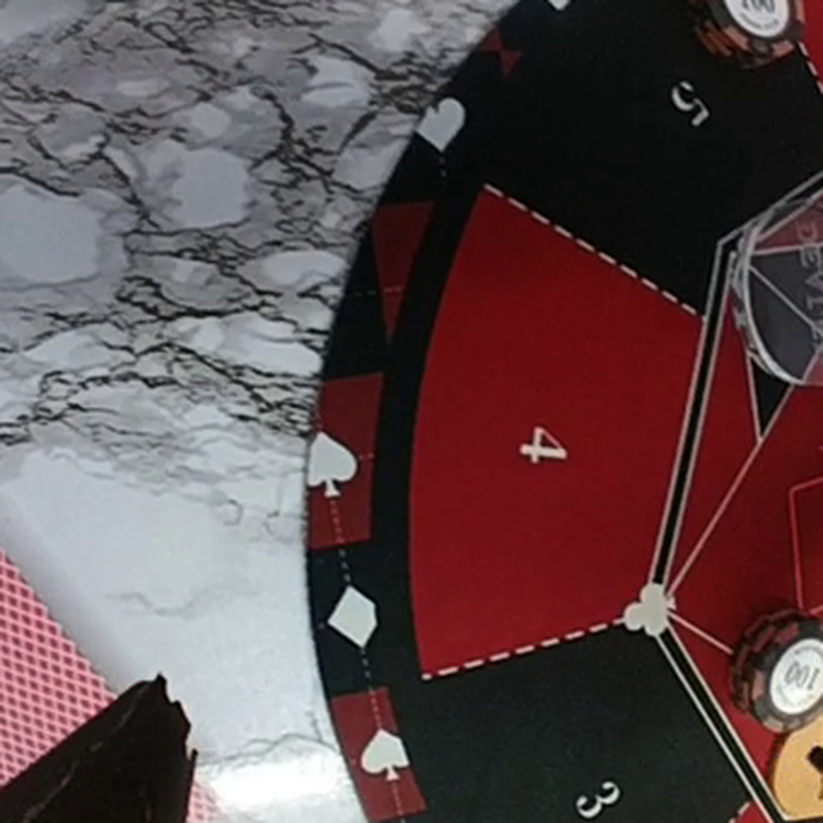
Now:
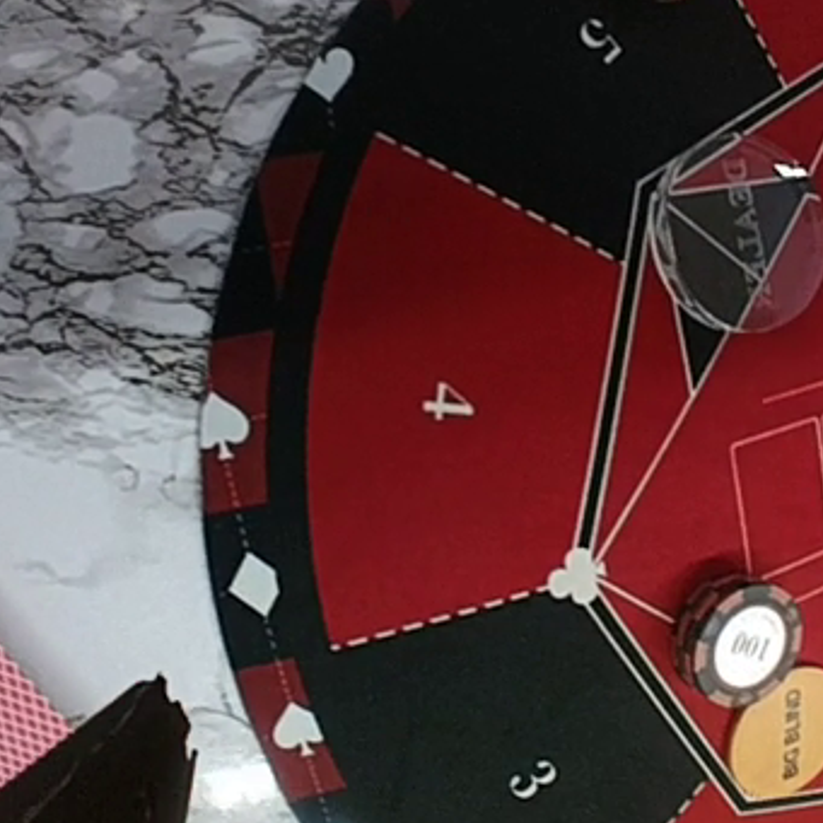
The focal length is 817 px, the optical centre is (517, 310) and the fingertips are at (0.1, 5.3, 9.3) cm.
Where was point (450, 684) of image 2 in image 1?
[529, 710]
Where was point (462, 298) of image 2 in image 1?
[559, 347]
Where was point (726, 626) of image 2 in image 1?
[782, 656]
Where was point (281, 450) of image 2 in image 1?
[386, 488]
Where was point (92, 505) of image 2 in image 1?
[195, 538]
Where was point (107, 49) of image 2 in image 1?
[219, 83]
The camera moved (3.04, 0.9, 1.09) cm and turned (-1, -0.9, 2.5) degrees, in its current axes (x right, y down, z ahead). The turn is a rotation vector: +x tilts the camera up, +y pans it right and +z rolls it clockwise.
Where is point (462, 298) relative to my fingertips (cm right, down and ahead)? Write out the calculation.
Match in image 1: (559, 347)
Lens distortion: small
With the camera's turn undone = (559, 347) rotated by (1, 0.9, -2.5) degrees = (573, 331)
Shift in x = 573 - 462 = 111 px
Pixels from centre = 573 - 517 = 56 px
Depth = (focal length * move right - pixels from centre * move ahead) / shift = (817 * 3.04 - 56 * 1.09) / 111 = (2483.68 - 61.04) / 111 = 2422.64 / 111 = 21.8 cm
Right of the camera = (x - centre x) * depth / focal length = (462 - 517) * 21.8 / 817 = -1.5 cm
Down from the camera = (y - centre y) * depth / focal length = (298 - 310) * 21.8 / 817 = -0.3 cm
Offset = (right, down, depth) - fingertips = (-1.5, -0.3, 21.8) - (0.1, 5.3, 9.3) = (-1.6, -5.6, 12.5) cm
Between the fingers? no
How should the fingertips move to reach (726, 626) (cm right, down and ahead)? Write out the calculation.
Match in image 1: (782, 656)
Lens distortion: too large to triangulate
Depth ~ 22.0 cm
Right of the camera ~ 6.1 cm
Down from the camera ~ 9.2 cm
Offset = (right, down, depth) - fingertips = (6.1, 9.2, 22.0) - (0.1, 5.3, 9.3) = (6.0, 3.9, 12.7) cm
Between the fingers? no
